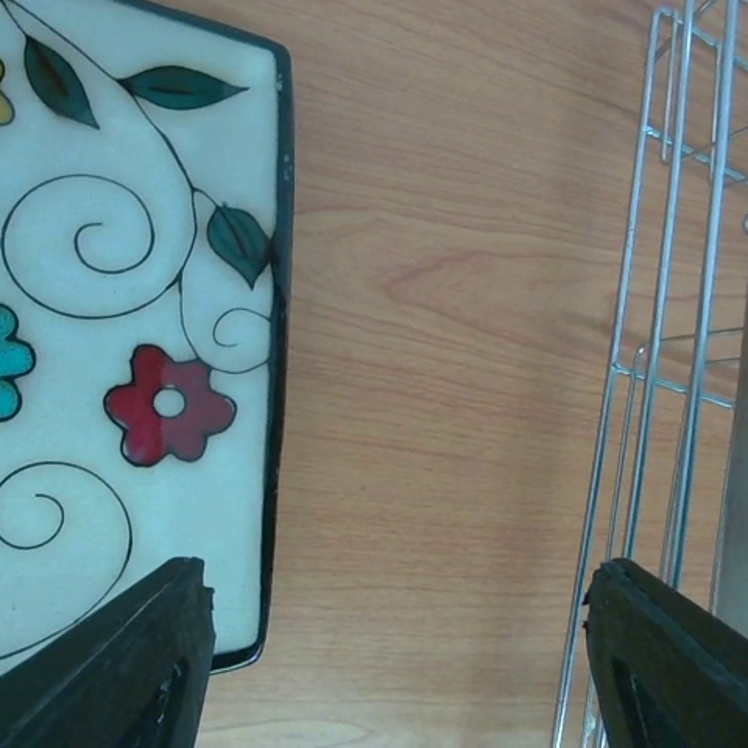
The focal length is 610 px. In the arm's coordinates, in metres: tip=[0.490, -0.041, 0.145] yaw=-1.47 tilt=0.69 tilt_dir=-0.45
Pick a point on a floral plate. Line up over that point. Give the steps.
Floral plate: pixel (97, 147)
Where the gripper would land: (265, 530)
Error right in the image ≈ -0.057 m
Error up in the image ≈ 0.121 m
Image right, in the arm's axes = (cos(yaw), sin(yaw)) = (cos(-1.47), sin(-1.47)) = (0.101, -0.995)
Image up, in the arm's axes = (-sin(yaw), cos(yaw)) = (0.995, 0.101)
Move = error right × image right + error up × image up = -0.057 × (0.101, -0.995) + 0.121 × (0.995, 0.101) = (0.115, 0.069) m
Target = tip + move = (0.490, -0.041) + (0.115, 0.069) = (0.605, 0.028) m
Length of the move = √(0.115² + 0.069²) = 0.134 m
Lined up before the move (within 0.02 m)? 0.134 ≥ 0.02, so no
